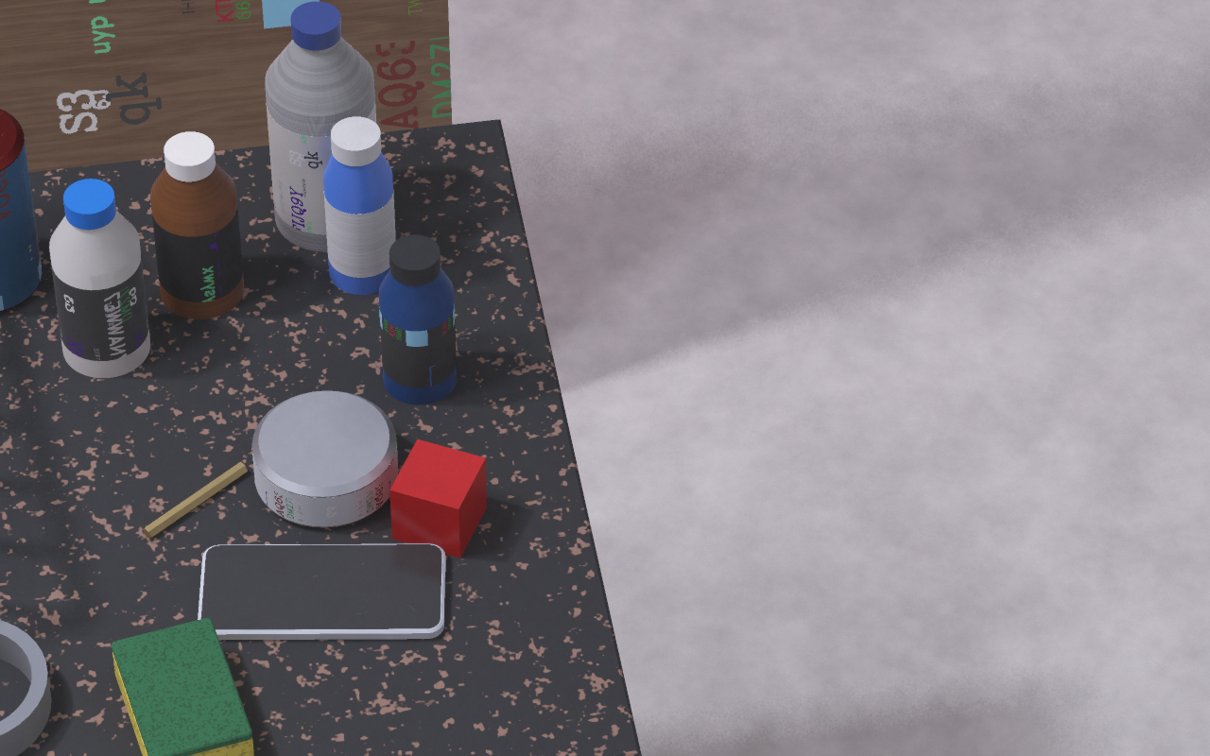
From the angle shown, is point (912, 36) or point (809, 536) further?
point (912, 36)

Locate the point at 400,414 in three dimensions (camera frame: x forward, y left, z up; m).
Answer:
(2.568, 0.123, -0.022)

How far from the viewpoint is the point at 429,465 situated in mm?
2481

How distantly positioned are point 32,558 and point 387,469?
0.698 ft

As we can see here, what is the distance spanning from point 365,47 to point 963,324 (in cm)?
64.7

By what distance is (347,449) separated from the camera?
2.50 meters

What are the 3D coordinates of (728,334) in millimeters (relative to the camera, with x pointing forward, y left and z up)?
(3533, -102, 36)

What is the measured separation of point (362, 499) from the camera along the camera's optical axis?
98.10 inches

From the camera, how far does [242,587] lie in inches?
96.93

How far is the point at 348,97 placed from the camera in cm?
258.3

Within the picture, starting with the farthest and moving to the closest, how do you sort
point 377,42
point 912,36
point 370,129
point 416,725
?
point 912,36 > point 377,42 > point 370,129 > point 416,725

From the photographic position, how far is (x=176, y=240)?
8.451ft

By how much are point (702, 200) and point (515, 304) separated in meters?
1.03

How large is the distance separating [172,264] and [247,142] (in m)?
0.61

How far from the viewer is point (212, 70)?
3140mm

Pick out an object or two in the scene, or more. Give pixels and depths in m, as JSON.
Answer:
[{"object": "phone", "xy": [323, 591], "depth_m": 2.460}, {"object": "bottle", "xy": [309, 114], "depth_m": 2.580}]

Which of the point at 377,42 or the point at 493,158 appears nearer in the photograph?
the point at 493,158

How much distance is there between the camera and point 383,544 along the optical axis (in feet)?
8.15
